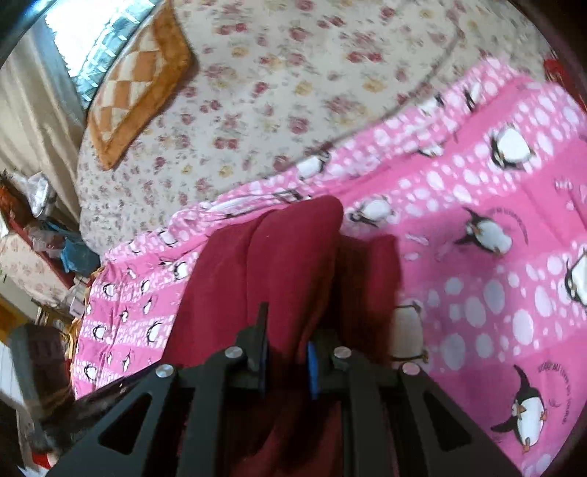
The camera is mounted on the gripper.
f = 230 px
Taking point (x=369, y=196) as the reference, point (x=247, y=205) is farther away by 8.2 cm.
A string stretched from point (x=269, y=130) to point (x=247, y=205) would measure 11.8 cm.
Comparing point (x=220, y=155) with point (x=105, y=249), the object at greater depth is point (x=105, y=249).
